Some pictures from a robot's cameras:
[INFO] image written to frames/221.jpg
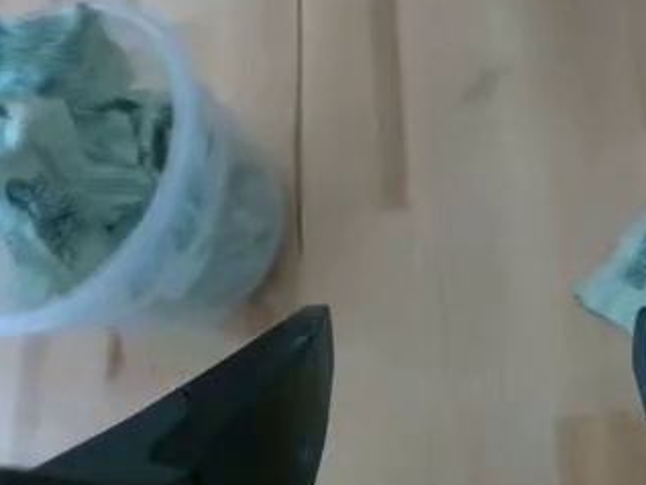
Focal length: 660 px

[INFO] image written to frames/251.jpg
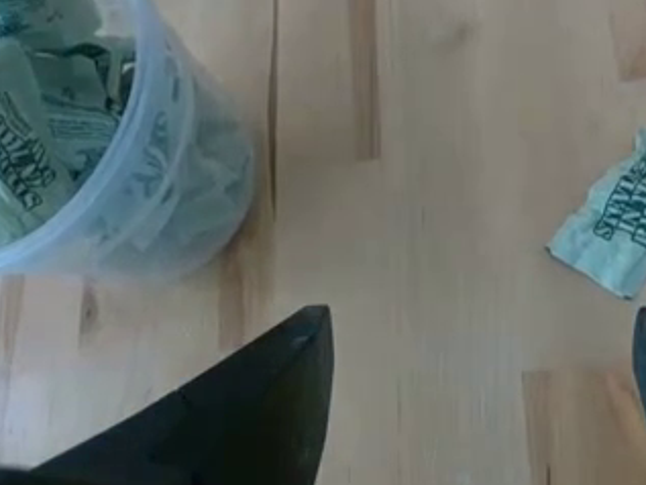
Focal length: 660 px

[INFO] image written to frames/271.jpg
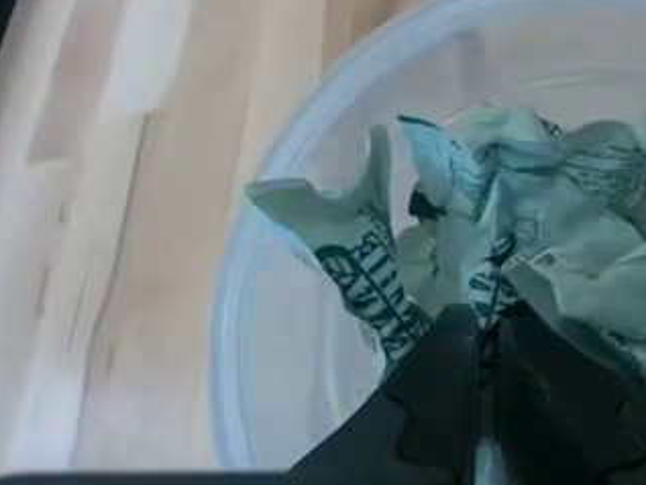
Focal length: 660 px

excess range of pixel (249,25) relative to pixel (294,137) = 15.4 cm.
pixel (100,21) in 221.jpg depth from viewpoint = 21.2 cm.
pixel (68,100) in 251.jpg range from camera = 21.1 cm.
